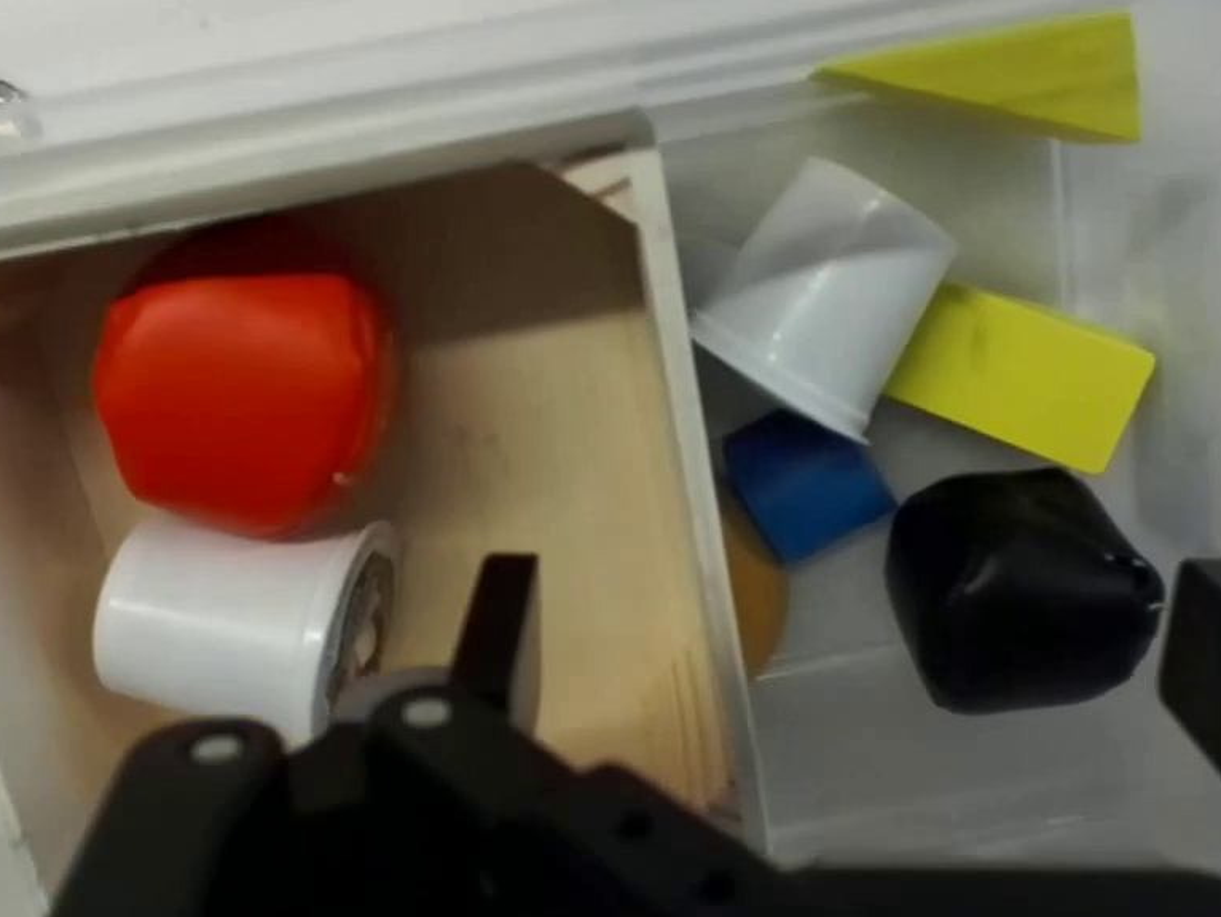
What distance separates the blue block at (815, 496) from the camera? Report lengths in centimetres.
27.4cm

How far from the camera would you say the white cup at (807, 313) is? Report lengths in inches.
9.1in

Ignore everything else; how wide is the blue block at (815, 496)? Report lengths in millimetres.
31mm

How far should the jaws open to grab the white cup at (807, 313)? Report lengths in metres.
0.038m

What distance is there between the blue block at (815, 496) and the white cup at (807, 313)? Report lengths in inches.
2.3in

